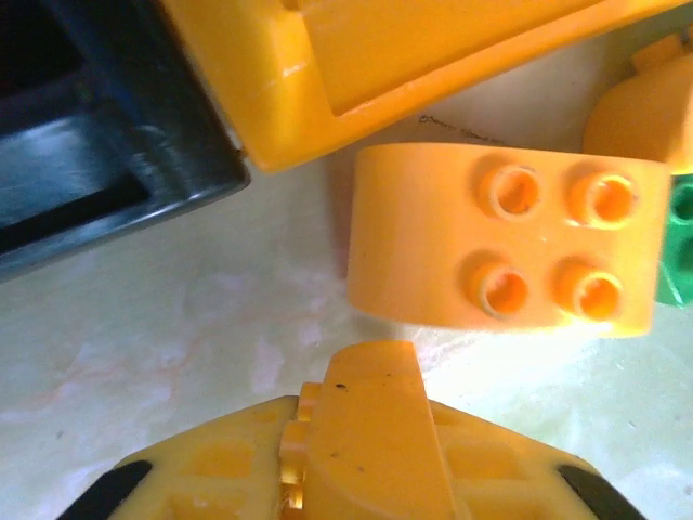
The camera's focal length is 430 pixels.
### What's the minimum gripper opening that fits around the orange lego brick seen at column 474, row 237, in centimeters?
Around 3.0 centimeters.

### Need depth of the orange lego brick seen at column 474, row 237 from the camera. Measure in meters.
Around 0.071 meters.

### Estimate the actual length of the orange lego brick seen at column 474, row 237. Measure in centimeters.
Around 5.6 centimeters.

